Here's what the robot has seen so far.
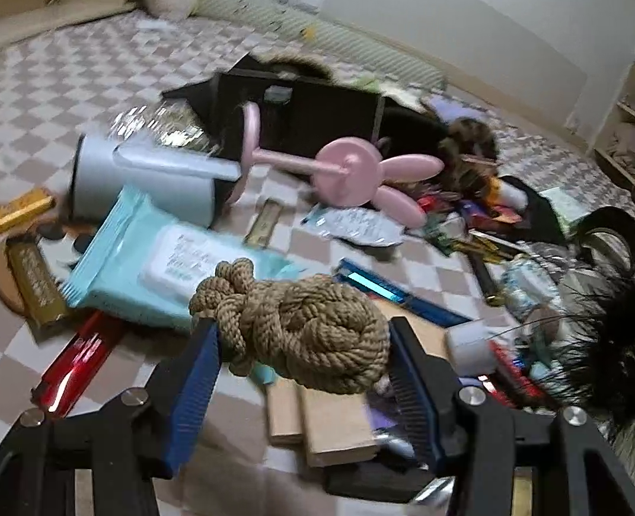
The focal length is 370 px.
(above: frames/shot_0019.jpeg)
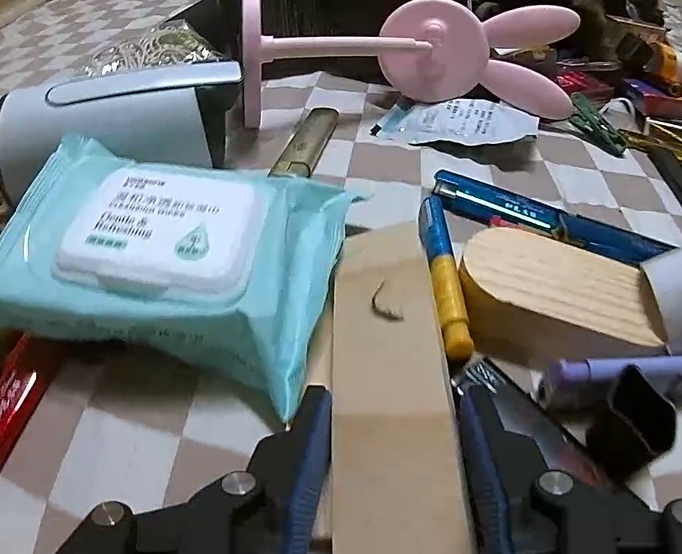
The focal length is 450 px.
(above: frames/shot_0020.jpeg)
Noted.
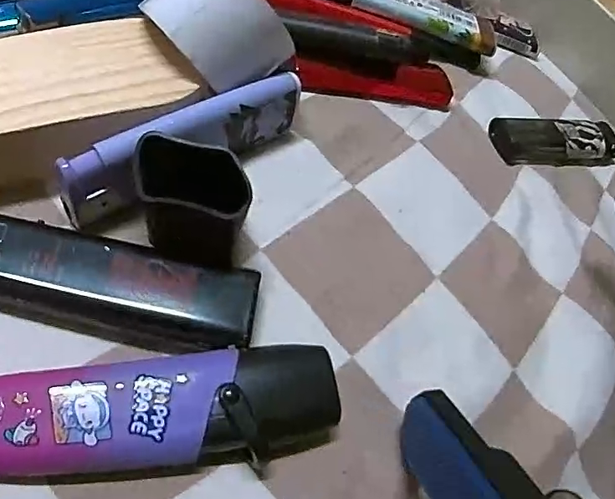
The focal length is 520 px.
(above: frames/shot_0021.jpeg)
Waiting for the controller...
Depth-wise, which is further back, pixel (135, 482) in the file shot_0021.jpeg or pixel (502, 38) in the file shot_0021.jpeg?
Pixel (502, 38) in the file shot_0021.jpeg.
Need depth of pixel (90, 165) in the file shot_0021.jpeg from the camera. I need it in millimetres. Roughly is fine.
Approx. 116 mm.
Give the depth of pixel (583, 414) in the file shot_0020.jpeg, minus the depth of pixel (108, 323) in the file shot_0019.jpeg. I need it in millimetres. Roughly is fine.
-60 mm.
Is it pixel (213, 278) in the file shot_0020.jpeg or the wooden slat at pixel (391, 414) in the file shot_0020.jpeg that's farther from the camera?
Pixel (213, 278) in the file shot_0020.jpeg.
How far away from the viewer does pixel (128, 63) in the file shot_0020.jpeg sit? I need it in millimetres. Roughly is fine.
Approx. 267 mm.
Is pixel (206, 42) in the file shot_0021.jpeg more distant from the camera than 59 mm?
Yes.
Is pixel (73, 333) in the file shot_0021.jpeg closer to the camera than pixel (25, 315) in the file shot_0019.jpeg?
Yes.
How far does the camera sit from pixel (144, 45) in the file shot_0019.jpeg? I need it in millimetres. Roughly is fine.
Approx. 579 mm.
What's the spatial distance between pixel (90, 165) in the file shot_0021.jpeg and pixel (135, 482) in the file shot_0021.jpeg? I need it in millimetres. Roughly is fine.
Approx. 76 mm.
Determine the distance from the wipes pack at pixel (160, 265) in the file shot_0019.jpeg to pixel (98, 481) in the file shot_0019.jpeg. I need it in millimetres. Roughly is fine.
Approx. 162 mm.
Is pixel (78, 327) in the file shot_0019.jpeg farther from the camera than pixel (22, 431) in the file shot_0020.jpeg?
Yes.
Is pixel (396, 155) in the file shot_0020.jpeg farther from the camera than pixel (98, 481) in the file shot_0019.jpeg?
Yes.
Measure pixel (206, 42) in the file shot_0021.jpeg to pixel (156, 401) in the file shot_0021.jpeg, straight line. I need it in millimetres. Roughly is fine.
Approx. 95 mm.
